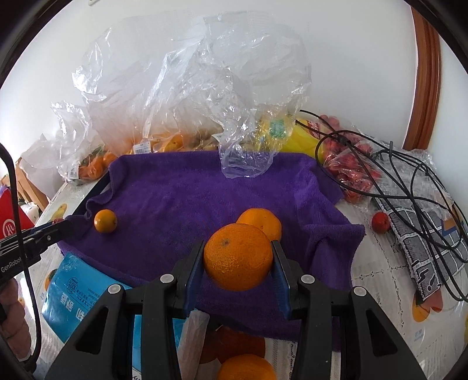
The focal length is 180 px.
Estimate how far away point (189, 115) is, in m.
0.245
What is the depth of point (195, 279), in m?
0.082
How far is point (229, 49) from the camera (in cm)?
11.0
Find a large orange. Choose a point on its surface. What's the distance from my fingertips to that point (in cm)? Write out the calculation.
Where the fingertips would meet: pixel (239, 248), depth ≈ 12.9 cm
Large orange: pixel (238, 260), depth ≈ 8.8 cm
Forward = object depth - fingertip depth = 8.8 - 12.9 = -4.1 cm
Right of the fingertips ≈ 0.0 cm
Down from the fingertips ≈ -0.5 cm
Straight-line distance = √(forward² + right² + down²) = √((-4.1)² + 0.0² + (-0.5)²) = 4.1 cm
